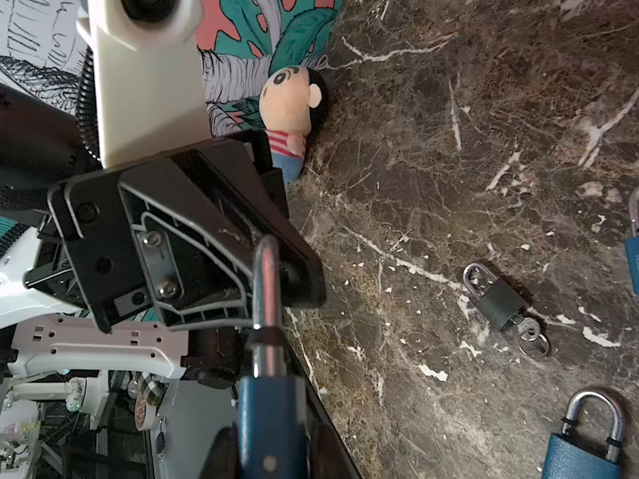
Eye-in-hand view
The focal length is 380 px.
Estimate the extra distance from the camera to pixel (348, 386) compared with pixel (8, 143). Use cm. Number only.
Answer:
29.2
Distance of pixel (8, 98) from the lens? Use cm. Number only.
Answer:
17.4
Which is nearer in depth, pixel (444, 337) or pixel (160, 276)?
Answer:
pixel (160, 276)
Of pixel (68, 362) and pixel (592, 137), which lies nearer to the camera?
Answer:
pixel (592, 137)
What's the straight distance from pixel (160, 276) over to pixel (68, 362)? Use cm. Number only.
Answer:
36.2
